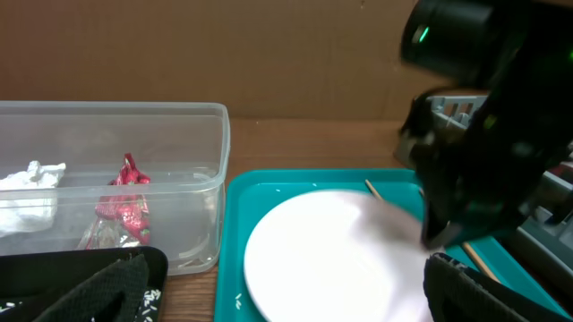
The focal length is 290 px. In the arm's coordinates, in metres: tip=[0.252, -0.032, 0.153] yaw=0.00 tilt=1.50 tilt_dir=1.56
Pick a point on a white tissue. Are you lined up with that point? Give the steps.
White tissue: pixel (27, 214)
Going straight down, the gripper lands: below the image
Offset right in the image ≈ -0.189 m
Offset up in the image ≈ 0.102 m
Image right, in the arm's axes = (cos(yaw), sin(yaw)) = (cos(0.00), sin(0.00)) = (1.000, 0.000)
Image up, in the arm's axes = (-sin(yaw), cos(yaw)) = (0.000, 1.000)
Move = offset right * image right + offset up * image up = -0.189 * (1.000, 0.000) + 0.102 * (0.000, 1.000) = (-0.189, 0.102) m
Goal = tip + move = (0.252, -0.032) + (-0.189, 0.102) = (0.063, 0.070) m
Length of the move = sqrt((-0.189)^2 + 0.102^2) = 0.215 m
Lined up (within 0.02 m)? 0.215 >= 0.02, so no
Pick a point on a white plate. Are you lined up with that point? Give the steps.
White plate: pixel (335, 253)
Going straight down, the gripper lands: below the image
Offset right in the image ≈ 0.063 m
Offset up in the image ≈ 0.148 m
Image right, in the arm's axes = (cos(yaw), sin(yaw)) = (cos(0.00), sin(0.00)) = (1.000, 0.000)
Image up, in the arm's axes = (-sin(yaw), cos(yaw)) = (0.000, 1.000)
Move = offset right * image right + offset up * image up = 0.063 * (1.000, 0.000) + 0.148 * (0.000, 1.000) = (0.063, 0.148) m
Goal = tip + move = (0.252, -0.032) + (0.063, 0.148) = (0.315, 0.116) m
Length of the move = sqrt(0.063^2 + 0.148^2) = 0.161 m
Lined up (within 0.02 m)? 0.161 >= 0.02, so no
